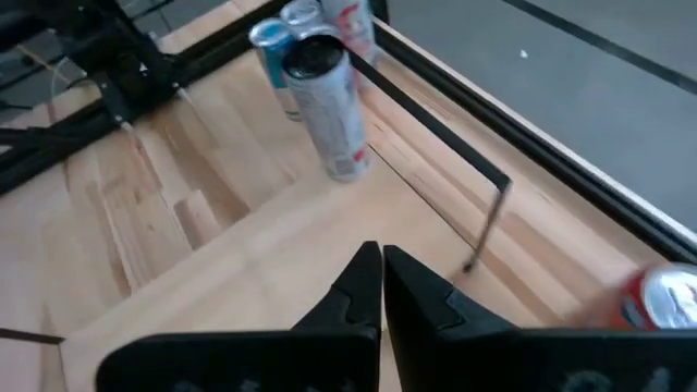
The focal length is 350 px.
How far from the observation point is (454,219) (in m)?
0.421

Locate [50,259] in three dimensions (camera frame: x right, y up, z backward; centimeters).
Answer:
(-42.8, -8.9, -49.0)

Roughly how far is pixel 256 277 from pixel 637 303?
331 mm

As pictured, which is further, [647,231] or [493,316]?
[647,231]

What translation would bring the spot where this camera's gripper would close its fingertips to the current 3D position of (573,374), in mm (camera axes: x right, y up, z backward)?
(12, 0, 73)

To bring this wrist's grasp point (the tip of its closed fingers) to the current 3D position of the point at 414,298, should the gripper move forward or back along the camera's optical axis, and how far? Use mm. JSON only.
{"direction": "back", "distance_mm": 39}

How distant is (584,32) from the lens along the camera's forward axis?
1668 mm

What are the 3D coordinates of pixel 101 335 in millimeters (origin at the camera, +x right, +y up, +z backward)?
(-269, -148, -370)

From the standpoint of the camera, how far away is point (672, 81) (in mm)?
1442

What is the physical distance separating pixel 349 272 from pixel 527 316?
0.342 meters

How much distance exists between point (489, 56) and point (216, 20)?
1.388m

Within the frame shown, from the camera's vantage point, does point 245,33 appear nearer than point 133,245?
No

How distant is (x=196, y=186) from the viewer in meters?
0.512

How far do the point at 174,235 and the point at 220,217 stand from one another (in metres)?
0.066

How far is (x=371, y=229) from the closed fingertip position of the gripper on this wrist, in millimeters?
275

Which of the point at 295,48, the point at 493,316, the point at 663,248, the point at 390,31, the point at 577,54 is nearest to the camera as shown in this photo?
the point at 493,316

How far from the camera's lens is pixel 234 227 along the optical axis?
1.356ft

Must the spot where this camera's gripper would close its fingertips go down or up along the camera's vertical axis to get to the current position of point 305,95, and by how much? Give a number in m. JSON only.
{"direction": "up", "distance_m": 0.105}

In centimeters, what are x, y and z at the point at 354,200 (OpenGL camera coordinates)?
(-0.1, -0.5, -40.5)

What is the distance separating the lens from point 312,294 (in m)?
0.360

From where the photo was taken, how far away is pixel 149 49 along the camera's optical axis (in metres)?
0.572

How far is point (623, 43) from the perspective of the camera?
5.207ft

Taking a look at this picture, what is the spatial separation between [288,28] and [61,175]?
1.483ft

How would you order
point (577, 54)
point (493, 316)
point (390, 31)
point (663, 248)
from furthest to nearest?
point (577, 54)
point (390, 31)
point (663, 248)
point (493, 316)

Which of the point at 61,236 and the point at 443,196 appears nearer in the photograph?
the point at 443,196

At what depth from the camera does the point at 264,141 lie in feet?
1.752

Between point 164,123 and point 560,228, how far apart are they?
0.607 meters
